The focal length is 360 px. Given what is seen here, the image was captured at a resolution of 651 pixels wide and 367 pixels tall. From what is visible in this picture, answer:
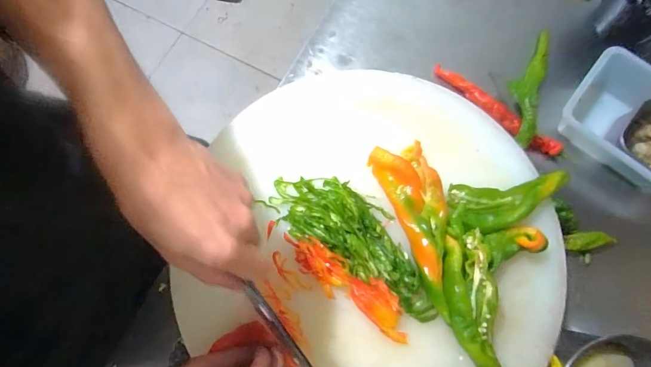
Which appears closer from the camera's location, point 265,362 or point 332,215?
point 265,362

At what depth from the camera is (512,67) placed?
0.57m

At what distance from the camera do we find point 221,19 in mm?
1498

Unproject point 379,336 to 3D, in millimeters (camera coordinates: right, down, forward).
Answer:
(55, 156, 365)

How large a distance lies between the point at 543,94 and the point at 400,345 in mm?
516

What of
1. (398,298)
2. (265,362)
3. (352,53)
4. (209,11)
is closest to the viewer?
(265,362)

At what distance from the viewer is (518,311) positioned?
1.234 ft

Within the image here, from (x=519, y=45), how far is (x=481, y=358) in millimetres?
488

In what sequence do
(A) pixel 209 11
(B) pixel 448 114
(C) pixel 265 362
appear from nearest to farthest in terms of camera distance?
1. (C) pixel 265 362
2. (B) pixel 448 114
3. (A) pixel 209 11

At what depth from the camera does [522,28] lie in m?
0.59

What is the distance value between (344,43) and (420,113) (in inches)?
8.80

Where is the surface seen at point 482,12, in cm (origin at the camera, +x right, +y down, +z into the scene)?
(26.0, -28.3, 59.3)

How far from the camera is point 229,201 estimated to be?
0.803ft

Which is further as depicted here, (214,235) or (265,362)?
(265,362)

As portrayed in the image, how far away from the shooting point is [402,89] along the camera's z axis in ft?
1.41

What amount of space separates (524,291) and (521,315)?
0.03 meters

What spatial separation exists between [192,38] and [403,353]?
5.011ft

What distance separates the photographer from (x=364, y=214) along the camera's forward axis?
1.244ft

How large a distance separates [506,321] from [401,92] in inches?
10.90

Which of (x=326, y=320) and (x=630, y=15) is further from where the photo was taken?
(x=630, y=15)

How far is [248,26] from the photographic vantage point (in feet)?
4.92

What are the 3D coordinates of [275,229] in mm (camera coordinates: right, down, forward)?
(-55, 50, 387)

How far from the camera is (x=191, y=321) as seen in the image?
37.2 centimetres
